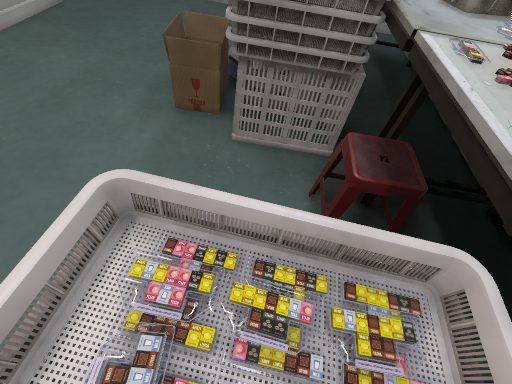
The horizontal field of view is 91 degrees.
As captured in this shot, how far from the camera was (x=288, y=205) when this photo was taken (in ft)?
4.03

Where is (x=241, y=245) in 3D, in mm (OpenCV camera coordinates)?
(-25, 90, 428)

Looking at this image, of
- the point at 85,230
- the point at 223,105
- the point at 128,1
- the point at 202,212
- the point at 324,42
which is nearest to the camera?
the point at 85,230

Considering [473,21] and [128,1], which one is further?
[128,1]

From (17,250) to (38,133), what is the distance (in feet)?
2.28

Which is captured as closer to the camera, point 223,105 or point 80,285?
point 80,285

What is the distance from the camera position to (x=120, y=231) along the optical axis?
417 mm

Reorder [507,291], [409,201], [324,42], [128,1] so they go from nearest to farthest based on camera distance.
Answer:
1. [409,201]
2. [324,42]
3. [507,291]
4. [128,1]

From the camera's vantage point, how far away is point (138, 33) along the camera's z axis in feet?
7.20

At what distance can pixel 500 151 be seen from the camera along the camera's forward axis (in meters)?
0.41

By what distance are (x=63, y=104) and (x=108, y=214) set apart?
1.50 m

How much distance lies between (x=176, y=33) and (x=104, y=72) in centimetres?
67.0

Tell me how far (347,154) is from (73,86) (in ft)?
5.70

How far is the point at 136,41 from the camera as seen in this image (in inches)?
82.61

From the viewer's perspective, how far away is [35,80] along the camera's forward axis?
1.60 metres

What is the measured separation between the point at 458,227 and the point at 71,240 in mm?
1572

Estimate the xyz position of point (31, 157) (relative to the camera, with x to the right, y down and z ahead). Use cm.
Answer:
(-108.4, -16.7, 122.1)

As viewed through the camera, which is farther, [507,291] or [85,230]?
[507,291]

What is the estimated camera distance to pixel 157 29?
2.29m

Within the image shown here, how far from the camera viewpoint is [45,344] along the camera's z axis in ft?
1.03

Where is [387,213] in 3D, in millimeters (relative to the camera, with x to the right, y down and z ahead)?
(542, 89, 1043)

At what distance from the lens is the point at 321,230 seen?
14.99 inches

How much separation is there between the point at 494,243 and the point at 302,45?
4.284ft
